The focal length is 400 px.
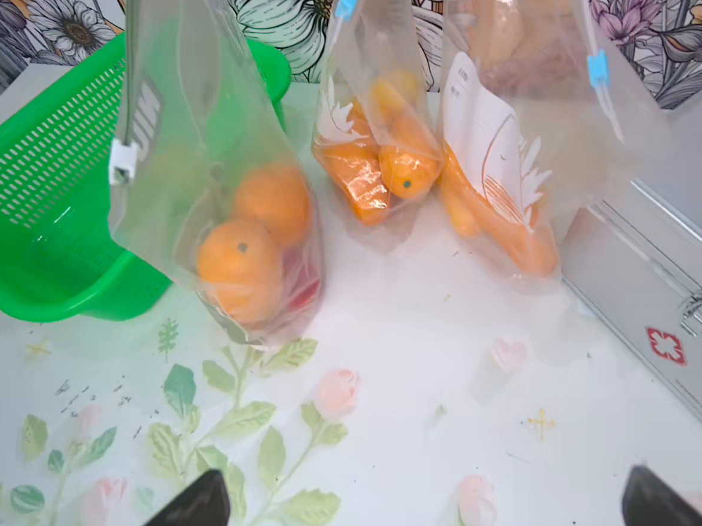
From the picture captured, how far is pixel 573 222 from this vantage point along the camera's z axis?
1.129 ft

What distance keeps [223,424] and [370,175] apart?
0.269 meters

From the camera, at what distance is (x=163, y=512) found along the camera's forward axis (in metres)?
0.087

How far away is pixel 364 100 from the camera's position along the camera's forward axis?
0.336 meters

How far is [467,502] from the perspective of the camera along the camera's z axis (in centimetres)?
33.7

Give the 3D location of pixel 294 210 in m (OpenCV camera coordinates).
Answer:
(-0.046, -0.043, 0.366)

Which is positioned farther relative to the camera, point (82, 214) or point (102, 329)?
point (82, 214)

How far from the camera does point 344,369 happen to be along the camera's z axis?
0.413 metres

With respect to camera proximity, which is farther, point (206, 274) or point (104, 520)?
point (104, 520)

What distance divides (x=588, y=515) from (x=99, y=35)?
0.855 m

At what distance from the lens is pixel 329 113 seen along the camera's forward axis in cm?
36.7

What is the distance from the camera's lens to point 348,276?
46.1cm

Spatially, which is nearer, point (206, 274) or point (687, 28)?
point (206, 274)

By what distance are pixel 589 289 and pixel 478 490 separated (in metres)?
0.211

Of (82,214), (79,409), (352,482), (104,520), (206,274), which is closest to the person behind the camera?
(206,274)

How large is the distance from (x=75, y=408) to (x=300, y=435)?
0.229m

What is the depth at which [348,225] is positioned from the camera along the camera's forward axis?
1.615ft

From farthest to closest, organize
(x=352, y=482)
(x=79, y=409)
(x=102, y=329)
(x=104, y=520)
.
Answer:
(x=102, y=329)
(x=79, y=409)
(x=104, y=520)
(x=352, y=482)

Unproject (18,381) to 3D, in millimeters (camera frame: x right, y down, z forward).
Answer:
(-331, 111, 479)

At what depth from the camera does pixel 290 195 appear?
364mm

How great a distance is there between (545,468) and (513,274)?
18.1 centimetres

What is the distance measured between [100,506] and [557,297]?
467mm

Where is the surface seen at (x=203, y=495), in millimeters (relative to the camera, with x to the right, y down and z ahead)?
(-30, 46, 92)
